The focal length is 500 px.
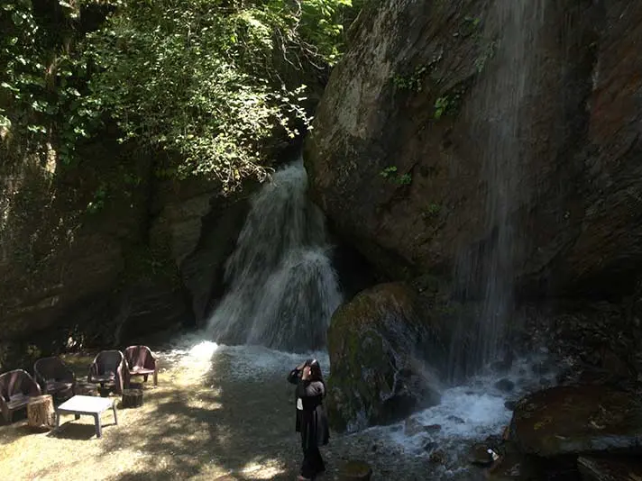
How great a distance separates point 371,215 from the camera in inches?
393

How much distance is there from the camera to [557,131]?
802 centimetres

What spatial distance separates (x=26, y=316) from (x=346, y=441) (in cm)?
659

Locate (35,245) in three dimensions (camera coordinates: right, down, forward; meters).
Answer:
(-5.42, 0.09, 9.45)

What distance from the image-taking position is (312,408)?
5962 millimetres

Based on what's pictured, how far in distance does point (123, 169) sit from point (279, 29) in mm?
4993

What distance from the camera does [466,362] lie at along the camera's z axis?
28.4 feet

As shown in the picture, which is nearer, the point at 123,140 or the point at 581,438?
the point at 581,438

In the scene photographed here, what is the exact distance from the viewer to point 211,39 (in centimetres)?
1035

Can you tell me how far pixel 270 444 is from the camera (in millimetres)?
7009

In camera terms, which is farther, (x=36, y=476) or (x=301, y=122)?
(x=301, y=122)

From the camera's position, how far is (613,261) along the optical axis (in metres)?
7.84

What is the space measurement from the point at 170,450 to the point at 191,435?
0.45 meters

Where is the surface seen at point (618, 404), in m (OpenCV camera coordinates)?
(3.66, 2.03, 6.08)

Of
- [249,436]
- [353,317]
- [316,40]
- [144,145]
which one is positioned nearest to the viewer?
[249,436]

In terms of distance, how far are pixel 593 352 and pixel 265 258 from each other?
732 cm

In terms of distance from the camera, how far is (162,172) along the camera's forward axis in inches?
448

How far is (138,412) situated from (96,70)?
680 cm

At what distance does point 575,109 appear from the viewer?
7.84m

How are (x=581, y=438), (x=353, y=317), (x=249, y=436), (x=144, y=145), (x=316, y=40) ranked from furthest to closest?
(x=316, y=40) > (x=144, y=145) > (x=353, y=317) > (x=249, y=436) > (x=581, y=438)

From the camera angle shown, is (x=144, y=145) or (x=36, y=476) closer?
(x=36, y=476)

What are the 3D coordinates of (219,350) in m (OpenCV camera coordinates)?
(-2.21, 2.41, 10.82)

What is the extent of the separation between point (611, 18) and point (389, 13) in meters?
3.88
